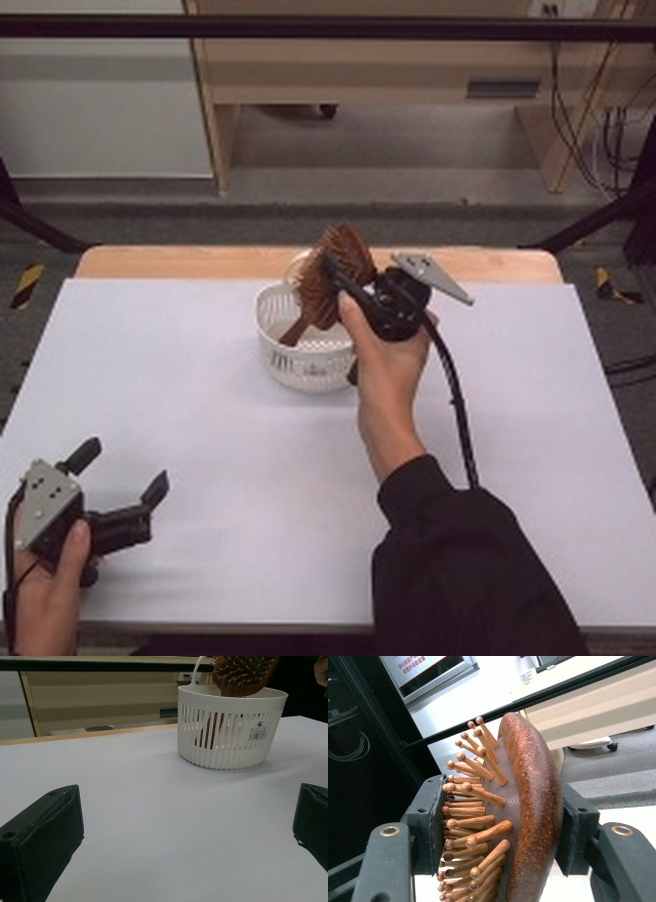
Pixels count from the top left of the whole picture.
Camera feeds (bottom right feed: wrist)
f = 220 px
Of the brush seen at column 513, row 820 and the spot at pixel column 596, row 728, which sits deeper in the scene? the spot at pixel column 596, row 728
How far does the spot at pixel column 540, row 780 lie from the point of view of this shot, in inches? roughly 2.8 inches
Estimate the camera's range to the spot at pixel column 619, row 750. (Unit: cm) roughly 164.8 centimetres
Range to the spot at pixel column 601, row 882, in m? roughly 0.074 metres
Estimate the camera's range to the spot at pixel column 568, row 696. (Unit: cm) roughly 115.3 centimetres
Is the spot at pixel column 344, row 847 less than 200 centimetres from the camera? yes
